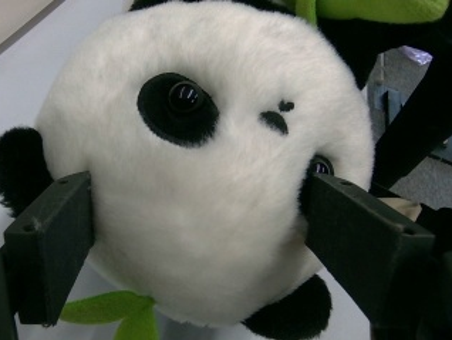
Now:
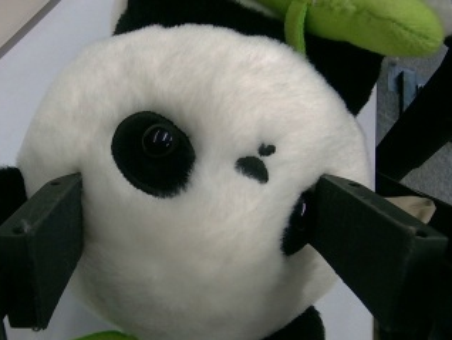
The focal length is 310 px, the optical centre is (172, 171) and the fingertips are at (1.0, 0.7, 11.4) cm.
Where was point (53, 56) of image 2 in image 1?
[59, 47]
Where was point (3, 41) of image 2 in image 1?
[11, 31]
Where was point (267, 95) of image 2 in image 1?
[287, 56]
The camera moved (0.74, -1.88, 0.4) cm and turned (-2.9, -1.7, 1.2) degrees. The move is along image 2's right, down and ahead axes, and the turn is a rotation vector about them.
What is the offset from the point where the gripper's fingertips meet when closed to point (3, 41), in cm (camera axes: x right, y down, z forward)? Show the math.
Match in image 1: (11, 31)
Lens distortion: small
Without the rotation = (11, 31) rotated by (2.9, 1.7, -1.2) degrees = (16, 17)
Shift in y = 17 - 41 = -24 px
Pixels from centre = 17 - 171 = -154 px
Depth = (focal length × move down - pixels from centre × move ahead) / shift = (310 × (-1.88) - (-154) × 0.4) / (-24) = (-582.8 - (-61.6)) / (-24) = -521.2 / (-24) = 21.7 cm
Right of the camera = (x - centre x) × depth / focal length = (3 - 172) × 21.7 / 310 = -11.8 cm
Down from the camera = (y - centre y) × depth / focal length = (41 - 171) × 21.7 / 310 = -9.1 cm
From the fingertips = (right, down, depth) - fingertips = (-11.8, -9.1, 21.7) - (1.0, 0.7, 11.4) = (-12.8, -9.8, 10.3) cm
Between the fingers? no
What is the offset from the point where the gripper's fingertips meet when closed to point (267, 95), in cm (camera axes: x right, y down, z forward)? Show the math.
Match in image 1: (287, 56)
Lens distortion: small
Without the rotation = (287, 56) rotated by (2.9, 1.7, -1.2) degrees = (297, 34)
Shift in y = 34 - 95 = -61 px
Pixels from centre = 34 - 171 = -137 px
Depth = (focal length × move down - pixels from centre × move ahead) / shift = (310 × (-1.88) - (-137) × 0.4) / (-61) = (-582.8 - (-54.8)) / (-61) = -528 / (-61) = 8.7 cm
Right of the camera = (x - centre x) × depth / focal length = (267 - 172) × 8.7 / 310 = 2.7 cm
Down from the camera = (y - centre y) × depth / focal length = (95 - 171) × 8.7 / 310 = -2.1 cm
From the fingertips = (right, down, depth) - fingertips = (2.7, -2.1, 8.7) - (1.0, 0.7, 11.4) = (1.7, -2.8, -2.7) cm
Between the fingers? no
